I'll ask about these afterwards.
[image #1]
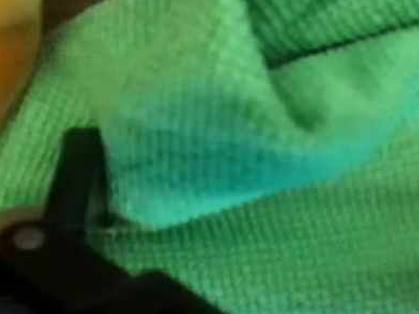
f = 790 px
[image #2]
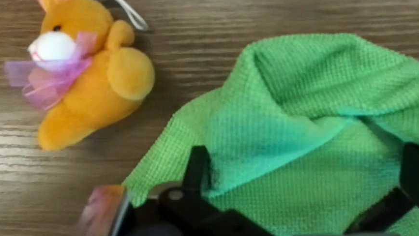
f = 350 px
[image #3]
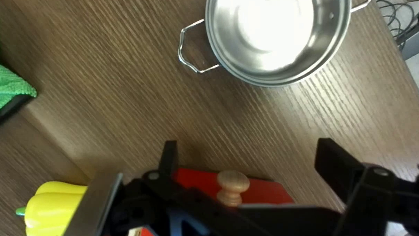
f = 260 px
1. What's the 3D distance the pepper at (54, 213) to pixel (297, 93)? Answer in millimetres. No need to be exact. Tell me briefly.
About 225 mm apart.
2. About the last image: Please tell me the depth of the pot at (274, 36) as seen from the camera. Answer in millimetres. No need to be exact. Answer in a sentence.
It's about 209 mm away.
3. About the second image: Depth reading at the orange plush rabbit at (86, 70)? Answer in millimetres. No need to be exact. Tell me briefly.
Around 148 mm.
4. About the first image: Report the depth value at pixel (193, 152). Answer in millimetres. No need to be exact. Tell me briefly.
Around 135 mm.
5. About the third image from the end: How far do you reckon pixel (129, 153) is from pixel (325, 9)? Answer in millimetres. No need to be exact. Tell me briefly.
approx 44 mm
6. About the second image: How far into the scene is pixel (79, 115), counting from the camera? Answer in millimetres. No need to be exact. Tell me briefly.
151 mm.
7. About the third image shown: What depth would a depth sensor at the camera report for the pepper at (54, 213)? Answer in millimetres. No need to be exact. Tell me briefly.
203 mm or so.
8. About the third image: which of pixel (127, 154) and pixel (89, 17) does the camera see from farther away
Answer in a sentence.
Pixel (127, 154) is further.
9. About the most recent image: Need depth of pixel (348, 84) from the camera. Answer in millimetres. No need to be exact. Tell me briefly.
223 mm or so.
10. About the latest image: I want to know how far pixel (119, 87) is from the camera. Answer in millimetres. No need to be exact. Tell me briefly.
215 mm or so.
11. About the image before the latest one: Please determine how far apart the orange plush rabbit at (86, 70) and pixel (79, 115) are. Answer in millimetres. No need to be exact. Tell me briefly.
About 19 mm.
